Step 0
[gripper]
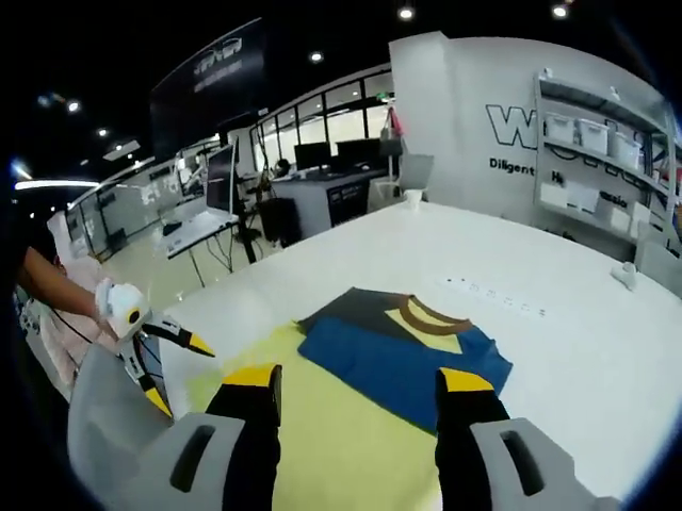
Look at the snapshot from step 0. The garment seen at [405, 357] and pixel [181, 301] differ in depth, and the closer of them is the garment seen at [405, 357].
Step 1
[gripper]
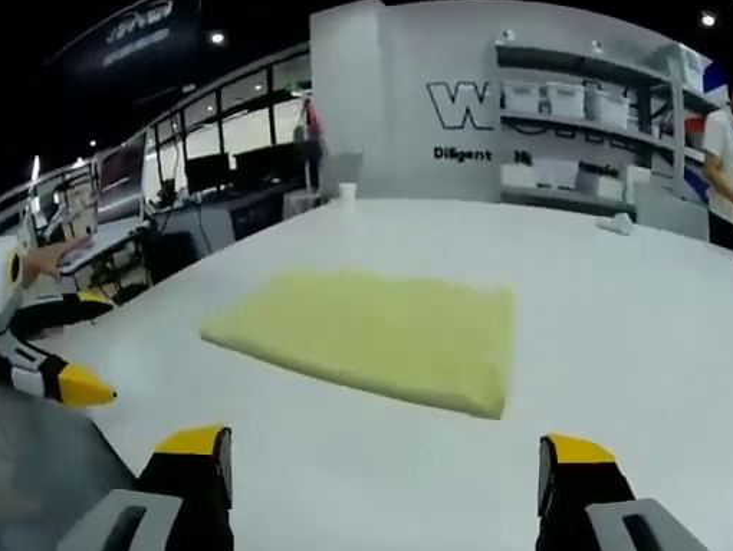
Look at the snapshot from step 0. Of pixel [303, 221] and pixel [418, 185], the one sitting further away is pixel [303, 221].
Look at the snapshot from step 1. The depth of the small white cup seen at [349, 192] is 1.10m.
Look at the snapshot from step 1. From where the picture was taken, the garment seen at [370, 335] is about 0.33m away.
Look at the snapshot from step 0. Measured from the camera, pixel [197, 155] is 4.20m away.
